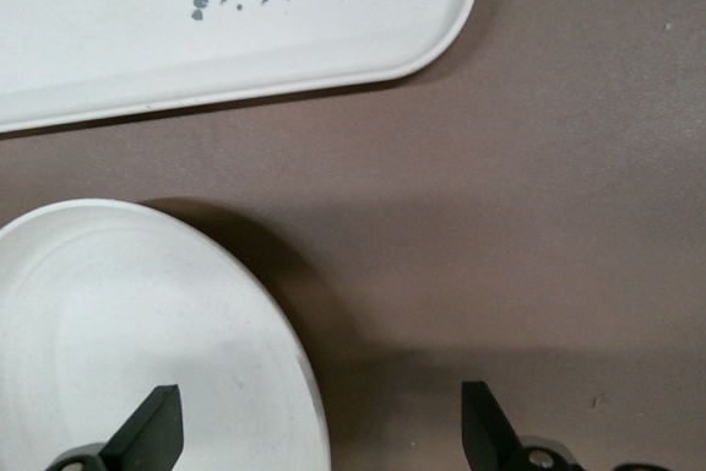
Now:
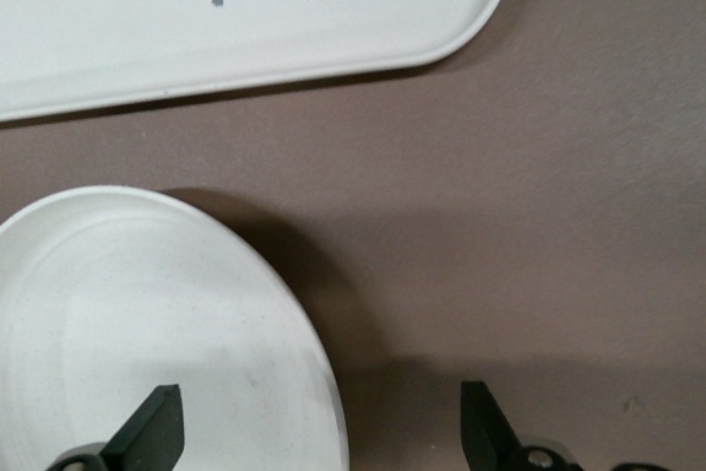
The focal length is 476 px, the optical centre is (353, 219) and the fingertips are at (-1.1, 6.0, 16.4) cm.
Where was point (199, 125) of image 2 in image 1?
[182, 137]
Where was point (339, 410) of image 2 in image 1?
[321, 412]
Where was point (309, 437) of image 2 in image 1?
[294, 436]
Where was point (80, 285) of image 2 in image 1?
[71, 292]
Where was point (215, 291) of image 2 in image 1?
[201, 297]
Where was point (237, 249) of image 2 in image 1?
[220, 259]
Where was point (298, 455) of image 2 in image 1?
[284, 453]
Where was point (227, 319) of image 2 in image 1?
[214, 324]
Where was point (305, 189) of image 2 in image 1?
[286, 198]
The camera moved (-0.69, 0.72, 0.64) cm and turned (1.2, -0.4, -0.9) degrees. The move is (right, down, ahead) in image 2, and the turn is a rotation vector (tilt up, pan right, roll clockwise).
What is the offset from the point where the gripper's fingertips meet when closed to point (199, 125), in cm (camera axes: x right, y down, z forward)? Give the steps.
Same point in image 1: (182, 137)
Lens distortion: small
Corrected for the turn = (182, 137) rotated by (-1.2, 0.4, 0.9) degrees = (188, 145)
Parallax in y = 145 - 125 = 20 px
Pixels from centre = 145 - 219 = -74 px
Depth = (focal length * move down - pixels from centre * move ahead) / parallax = (476 * 0.72 - (-74) * 0.64) / 20 = (342.72 - (-47.36)) / 20 = 390.08 / 20 = 19.5 cm
Right of the camera = (x - centre x) * depth / focal length = (199 - 353) * 19.5 / 476 = -6.3 cm
Down from the camera = (y - centre y) * depth / focal length = (125 - 219) * 19.5 / 476 = -3.9 cm
Offset = (right, down, depth) - fingertips = (-6.3, -3.9, 19.5) - (-1.1, 6.0, 16.4) = (-5.2, -9.9, 3.1) cm
Would closing now pinch that exact spot? no
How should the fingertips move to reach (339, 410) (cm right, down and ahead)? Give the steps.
Same point in image 1: (321, 412)
Lens distortion: small
Corrected for the turn = (321, 412) rotated by (-1.2, 0.4, 0.9) degrees = (321, 423)
Parallax in x = 321 - 339 = -18 px
Pixels from centre = 321 - 353 = -32 px
Depth = (focal length * move right - pixels from centre * move ahead) / parallax = (476 * (-0.69) - (-32) * 0.64) / (-18) = (-328.44 - (-20.48)) / (-18) = -307.96 / (-18) = 17.1 cm
Right of the camera = (x - centre x) * depth / focal length = (339 - 353) * 17.1 / 476 = -0.5 cm
Down from the camera = (y - centre y) * depth / focal length = (410 - 219) * 17.1 / 476 = 6.9 cm
Offset = (right, down, depth) - fingertips = (-0.5, 6.9, 17.1) - (-1.1, 6.0, 16.4) = (0.6, 0.9, 0.7) cm
Would closing now pinch that exact spot? maybe
